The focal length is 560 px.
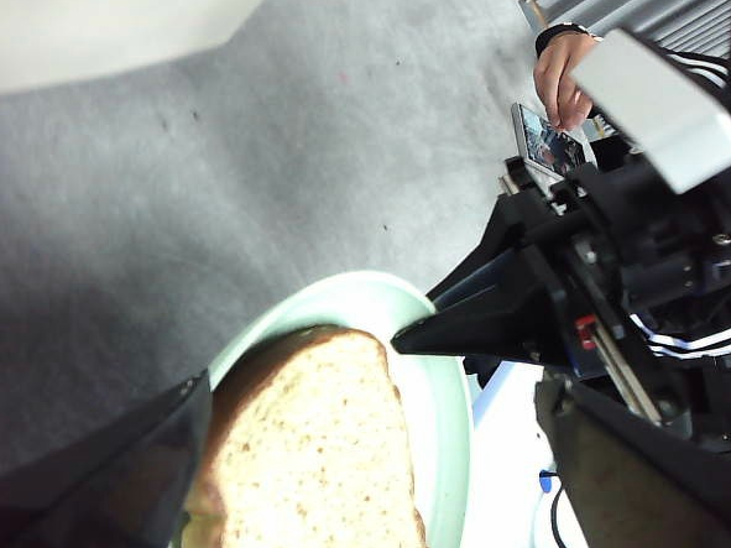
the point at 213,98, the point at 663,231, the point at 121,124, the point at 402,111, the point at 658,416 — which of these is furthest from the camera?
the point at 402,111

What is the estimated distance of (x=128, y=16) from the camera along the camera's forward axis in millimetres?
260

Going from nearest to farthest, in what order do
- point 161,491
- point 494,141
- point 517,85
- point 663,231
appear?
point 161,491 → point 663,231 → point 494,141 → point 517,85

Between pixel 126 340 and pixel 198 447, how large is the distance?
181mm

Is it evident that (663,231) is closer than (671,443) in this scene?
No

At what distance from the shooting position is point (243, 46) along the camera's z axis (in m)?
0.405

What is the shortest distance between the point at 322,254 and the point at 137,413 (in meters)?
0.291

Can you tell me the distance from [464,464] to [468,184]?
373 millimetres

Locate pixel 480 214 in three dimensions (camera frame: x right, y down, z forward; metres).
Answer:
(0.115, -0.059, 0.559)

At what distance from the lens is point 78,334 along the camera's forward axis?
0.268 metres

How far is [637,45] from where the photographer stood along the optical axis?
0.175 meters

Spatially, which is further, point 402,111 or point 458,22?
point 458,22

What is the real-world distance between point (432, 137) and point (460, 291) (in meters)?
0.331

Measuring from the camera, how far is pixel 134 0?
0.818 ft

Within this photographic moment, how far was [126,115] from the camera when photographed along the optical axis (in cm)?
32.3

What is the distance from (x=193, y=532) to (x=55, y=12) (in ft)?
0.681

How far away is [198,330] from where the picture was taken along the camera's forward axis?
30.9 cm

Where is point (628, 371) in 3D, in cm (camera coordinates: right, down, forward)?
(8.4, 3.1, 17.9)

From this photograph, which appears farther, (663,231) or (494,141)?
(494,141)

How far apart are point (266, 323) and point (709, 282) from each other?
0.154 m

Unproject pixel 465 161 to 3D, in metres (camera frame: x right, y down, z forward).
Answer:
(0.102, -0.115, 0.569)

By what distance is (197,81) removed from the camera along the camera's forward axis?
1.201ft

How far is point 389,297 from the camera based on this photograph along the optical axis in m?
0.208
